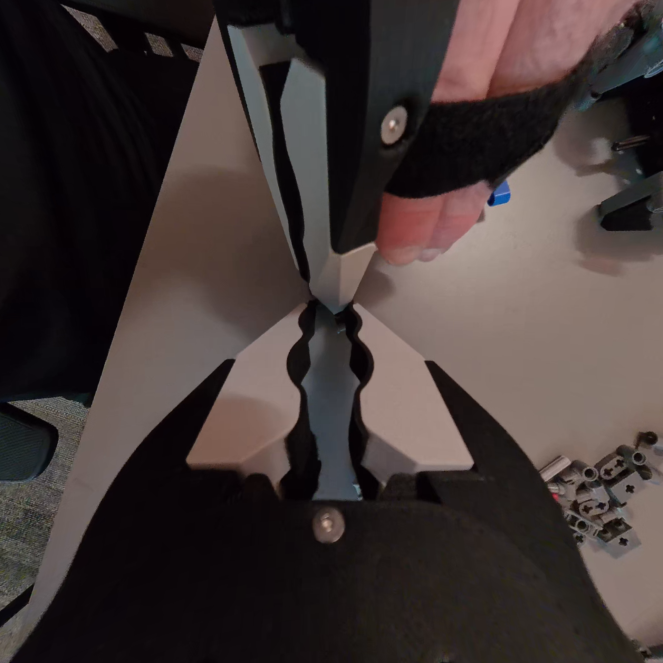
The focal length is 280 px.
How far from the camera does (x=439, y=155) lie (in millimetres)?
63

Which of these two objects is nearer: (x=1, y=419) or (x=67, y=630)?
(x=67, y=630)

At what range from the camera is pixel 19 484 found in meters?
0.944

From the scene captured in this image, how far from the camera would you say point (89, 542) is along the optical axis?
5.0 cm

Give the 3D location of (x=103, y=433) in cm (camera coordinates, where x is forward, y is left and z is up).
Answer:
(16.0, 13.1, -5.9)

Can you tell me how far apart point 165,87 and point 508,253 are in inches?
14.32

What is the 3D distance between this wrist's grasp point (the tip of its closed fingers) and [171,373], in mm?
100

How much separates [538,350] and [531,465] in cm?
11.4

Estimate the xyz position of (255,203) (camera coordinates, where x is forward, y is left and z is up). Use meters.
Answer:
(0.157, 0.043, 0.072)

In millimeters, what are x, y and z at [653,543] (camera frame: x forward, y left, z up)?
(149, -173, -114)

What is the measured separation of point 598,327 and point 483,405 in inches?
2.95

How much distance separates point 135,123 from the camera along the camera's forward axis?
22.8cm

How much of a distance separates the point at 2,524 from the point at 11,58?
4.827 ft

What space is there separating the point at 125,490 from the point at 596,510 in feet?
0.695

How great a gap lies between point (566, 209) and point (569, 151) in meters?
0.031

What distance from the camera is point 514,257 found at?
0.153m

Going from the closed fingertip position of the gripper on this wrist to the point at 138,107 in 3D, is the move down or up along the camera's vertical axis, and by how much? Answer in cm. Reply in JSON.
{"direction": "up", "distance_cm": 18.0}

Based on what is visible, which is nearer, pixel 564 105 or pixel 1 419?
pixel 564 105

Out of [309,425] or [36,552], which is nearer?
[309,425]

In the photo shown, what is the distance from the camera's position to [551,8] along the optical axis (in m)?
0.049

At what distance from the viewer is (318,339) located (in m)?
0.156

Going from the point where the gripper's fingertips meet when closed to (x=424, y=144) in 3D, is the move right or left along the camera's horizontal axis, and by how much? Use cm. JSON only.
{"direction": "right", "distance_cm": 2.0}

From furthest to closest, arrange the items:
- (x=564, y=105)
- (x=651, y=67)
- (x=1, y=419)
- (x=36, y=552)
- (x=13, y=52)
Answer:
(x=36, y=552)
(x=1, y=419)
(x=13, y=52)
(x=651, y=67)
(x=564, y=105)

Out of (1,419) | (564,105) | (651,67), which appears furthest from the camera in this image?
(1,419)

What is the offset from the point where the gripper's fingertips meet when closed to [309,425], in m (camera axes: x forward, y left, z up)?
(0.004, 0.013, -0.068)

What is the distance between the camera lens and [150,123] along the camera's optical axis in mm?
250

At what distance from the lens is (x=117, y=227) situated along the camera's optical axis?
210mm
